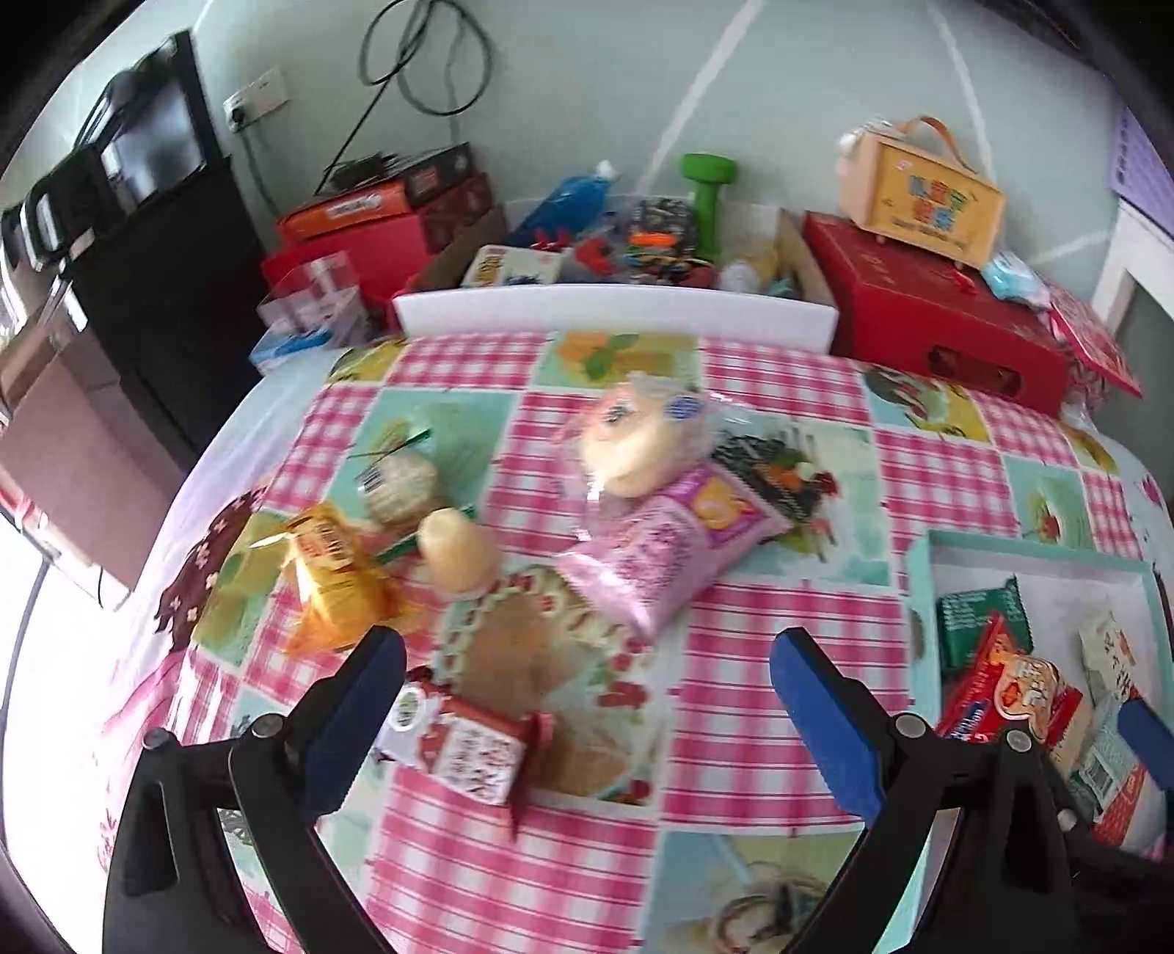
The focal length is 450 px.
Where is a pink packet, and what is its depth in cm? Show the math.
Pixel: (698, 525)
Endpoints: (639, 504), (704, 587)
Span in the image = sqrt((704 - 639)^2 + (587 - 504)^2) = 105 px
Actual span ≈ 5.1 cm
Depth = focal length * actual span / span in the image = 450 * 5.1 / 105 = 21.9 cm
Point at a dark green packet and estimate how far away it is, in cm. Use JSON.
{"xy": [963, 614], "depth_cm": 16.5}
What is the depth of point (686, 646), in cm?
20.7
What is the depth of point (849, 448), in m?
0.263
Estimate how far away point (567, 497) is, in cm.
26.6
